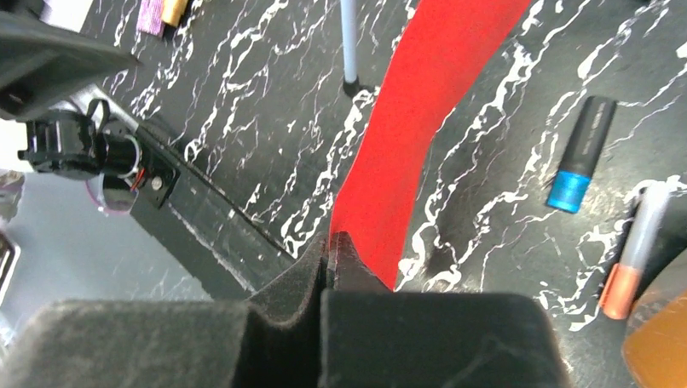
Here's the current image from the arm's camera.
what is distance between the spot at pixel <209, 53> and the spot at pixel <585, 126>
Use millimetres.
485 mm
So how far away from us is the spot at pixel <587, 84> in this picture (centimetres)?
33.4 cm
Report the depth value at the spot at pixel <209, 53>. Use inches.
21.2 in
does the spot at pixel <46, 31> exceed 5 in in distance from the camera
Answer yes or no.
yes
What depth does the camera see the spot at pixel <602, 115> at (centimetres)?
31.9 cm
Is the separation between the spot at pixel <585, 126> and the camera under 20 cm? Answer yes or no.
no
